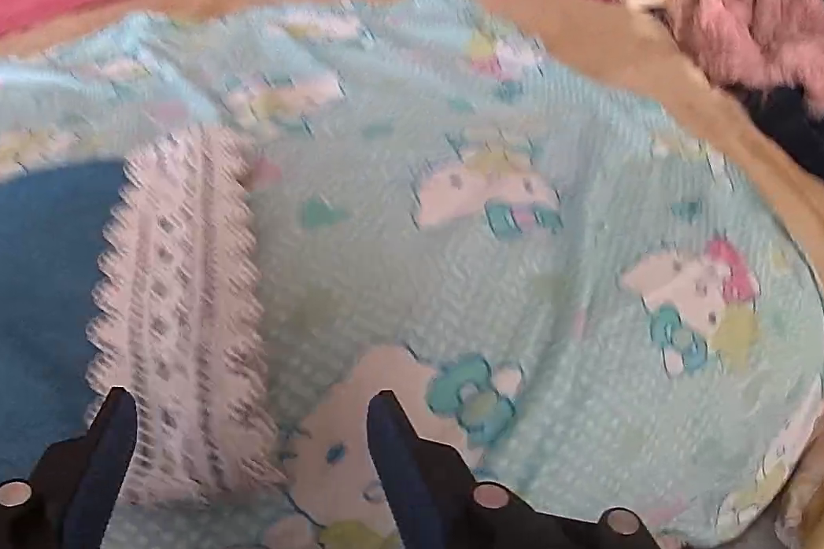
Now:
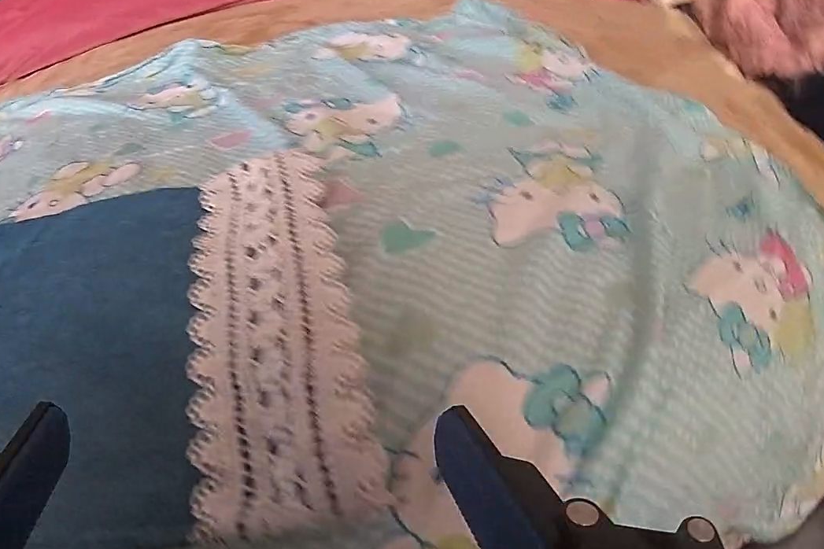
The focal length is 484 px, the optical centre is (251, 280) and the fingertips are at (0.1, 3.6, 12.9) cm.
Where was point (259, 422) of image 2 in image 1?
[156, 392]
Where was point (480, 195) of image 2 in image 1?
[407, 178]
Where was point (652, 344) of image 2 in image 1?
[572, 339]
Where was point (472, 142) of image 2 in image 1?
[407, 125]
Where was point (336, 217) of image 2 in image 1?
[257, 193]
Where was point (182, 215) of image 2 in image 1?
[105, 184]
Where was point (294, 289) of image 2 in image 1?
[201, 263]
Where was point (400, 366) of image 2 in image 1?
[300, 344]
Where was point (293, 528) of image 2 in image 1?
[182, 500]
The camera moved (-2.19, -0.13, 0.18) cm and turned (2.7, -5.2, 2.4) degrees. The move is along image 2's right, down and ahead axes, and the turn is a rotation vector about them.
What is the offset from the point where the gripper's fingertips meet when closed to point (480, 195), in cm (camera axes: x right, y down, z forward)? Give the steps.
In image 1: (407, 178)
Lens distortion: too large to triangulate
Depth ≈ 25.0 cm
Right of the camera ≈ 13.0 cm
Down from the camera ≈ -4.8 cm
From the fingertips = (right, down, depth) − fingertips = (13.0, -4.8, 25.0) − (0.1, 3.6, 12.9) = (12.9, -8.4, 12.1) cm
Is that point where the fingertips would close? no
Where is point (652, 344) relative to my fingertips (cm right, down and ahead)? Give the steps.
In image 1: (572, 339)
Lens distortion: too large to triangulate
Depth ≈ 15.2 cm
Right of the camera ≈ 17.1 cm
Down from the camera ≈ 2.7 cm
From the fingertips = (right, down, depth) − fingertips = (17.1, 2.7, 15.2) − (0.1, 3.6, 12.9) = (17.0, -0.9, 2.3) cm
Is that point where the fingertips would close? no
